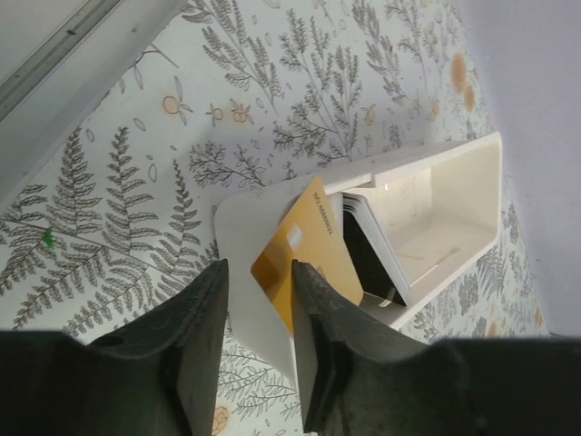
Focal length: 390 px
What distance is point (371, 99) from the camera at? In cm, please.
30.5cm.
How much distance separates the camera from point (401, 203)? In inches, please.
13.4in.
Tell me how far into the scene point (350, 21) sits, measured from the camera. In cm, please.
27.8cm.
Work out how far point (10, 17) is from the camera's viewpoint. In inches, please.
5.7in.
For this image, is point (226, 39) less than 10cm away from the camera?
Nope.
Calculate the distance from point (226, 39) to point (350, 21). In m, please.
0.116m.
